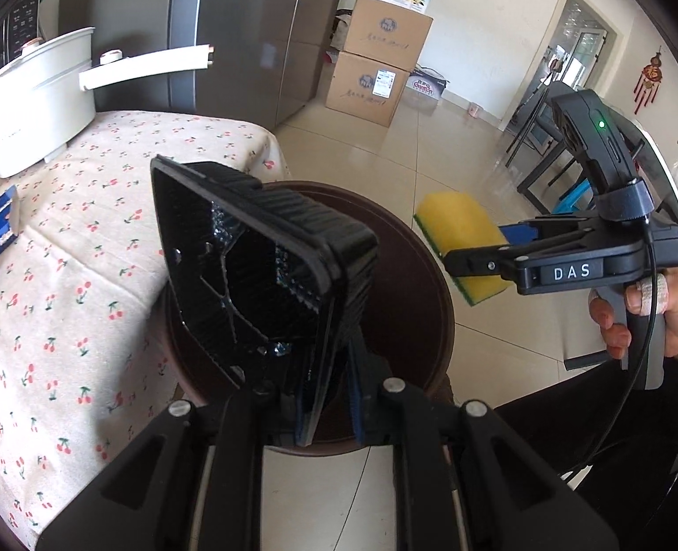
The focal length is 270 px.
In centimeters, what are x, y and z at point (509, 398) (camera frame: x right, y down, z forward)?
(42.0, 30.4, 52.2)

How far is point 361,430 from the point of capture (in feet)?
0.220

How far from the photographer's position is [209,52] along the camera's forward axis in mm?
243

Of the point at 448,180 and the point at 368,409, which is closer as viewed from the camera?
the point at 368,409

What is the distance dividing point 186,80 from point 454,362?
787mm

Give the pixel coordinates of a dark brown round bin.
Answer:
[409, 298]

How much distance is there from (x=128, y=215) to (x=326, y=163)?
0.727m

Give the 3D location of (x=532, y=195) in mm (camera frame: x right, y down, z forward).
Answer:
(1053, -417, 1148)

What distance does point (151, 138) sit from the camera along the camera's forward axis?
0.789 ft

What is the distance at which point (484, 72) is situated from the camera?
1.683m

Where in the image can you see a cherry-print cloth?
[73,254]

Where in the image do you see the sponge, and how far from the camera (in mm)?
(462, 241), 182 mm

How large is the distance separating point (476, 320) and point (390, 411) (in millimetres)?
647

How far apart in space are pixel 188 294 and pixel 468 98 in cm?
279.5

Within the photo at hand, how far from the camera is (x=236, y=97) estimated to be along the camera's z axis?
1.613 ft

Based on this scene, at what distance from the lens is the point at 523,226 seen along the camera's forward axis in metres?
0.187

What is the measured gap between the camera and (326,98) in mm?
1065

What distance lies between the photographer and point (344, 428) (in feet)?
0.557

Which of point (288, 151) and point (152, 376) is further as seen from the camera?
point (288, 151)

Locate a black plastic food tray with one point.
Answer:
(259, 263)

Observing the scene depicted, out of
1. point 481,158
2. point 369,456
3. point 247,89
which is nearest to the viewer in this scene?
point 369,456
